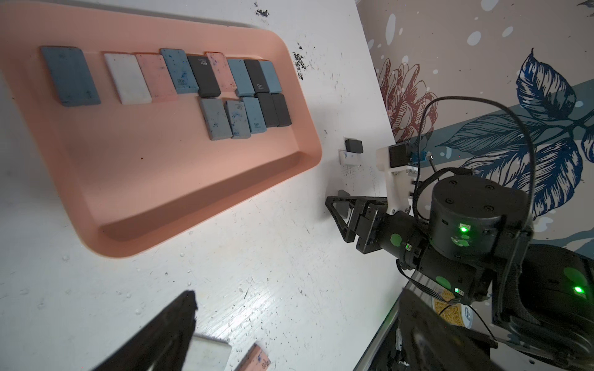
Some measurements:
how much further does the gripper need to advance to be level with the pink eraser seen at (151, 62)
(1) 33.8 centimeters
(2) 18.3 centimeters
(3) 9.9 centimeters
(2) 18.3 centimeters
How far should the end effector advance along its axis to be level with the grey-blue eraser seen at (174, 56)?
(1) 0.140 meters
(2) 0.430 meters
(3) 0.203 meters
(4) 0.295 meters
(3) 0.203 meters
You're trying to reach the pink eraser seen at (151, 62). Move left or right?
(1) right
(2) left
(2) left
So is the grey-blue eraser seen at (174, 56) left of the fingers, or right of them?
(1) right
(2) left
(2) left
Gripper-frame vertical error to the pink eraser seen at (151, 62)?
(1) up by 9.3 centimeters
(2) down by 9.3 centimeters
(1) up by 9.3 centimeters
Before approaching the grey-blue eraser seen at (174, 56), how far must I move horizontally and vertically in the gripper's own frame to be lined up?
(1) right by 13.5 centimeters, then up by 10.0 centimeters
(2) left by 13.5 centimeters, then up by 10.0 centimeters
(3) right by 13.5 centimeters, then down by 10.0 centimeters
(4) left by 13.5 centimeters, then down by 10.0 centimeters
(2) left by 13.5 centimeters, then up by 10.0 centimeters
